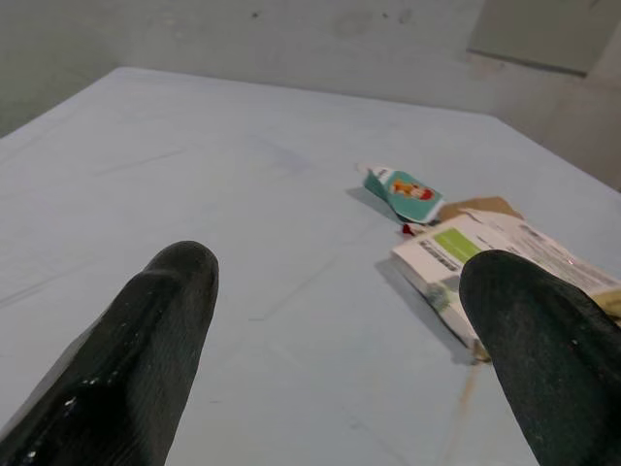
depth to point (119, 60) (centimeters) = 85.6
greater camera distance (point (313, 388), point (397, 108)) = point (397, 108)
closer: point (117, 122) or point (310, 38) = point (117, 122)
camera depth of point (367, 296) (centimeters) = 26.6
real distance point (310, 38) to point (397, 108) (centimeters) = 23.9
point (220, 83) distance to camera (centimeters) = 84.6
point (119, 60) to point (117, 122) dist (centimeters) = 47.0
